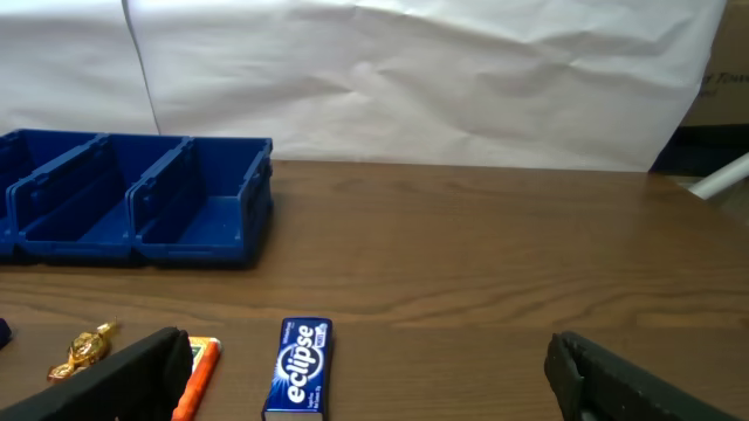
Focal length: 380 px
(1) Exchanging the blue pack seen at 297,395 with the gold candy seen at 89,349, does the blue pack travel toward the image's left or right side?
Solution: left
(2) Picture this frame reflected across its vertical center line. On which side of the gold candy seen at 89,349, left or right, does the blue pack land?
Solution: left
